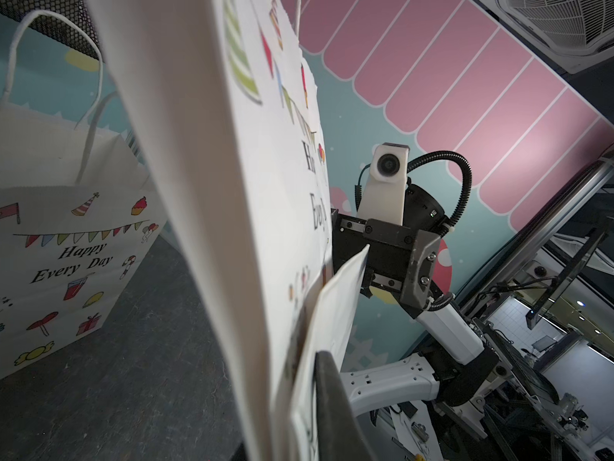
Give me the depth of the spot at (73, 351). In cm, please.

around 38 cm

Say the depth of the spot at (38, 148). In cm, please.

around 30 cm

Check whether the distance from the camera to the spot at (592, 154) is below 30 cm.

no

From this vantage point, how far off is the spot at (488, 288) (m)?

around 0.68 m

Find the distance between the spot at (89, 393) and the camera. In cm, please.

around 35 cm

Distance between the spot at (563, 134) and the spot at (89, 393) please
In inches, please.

around 42 in

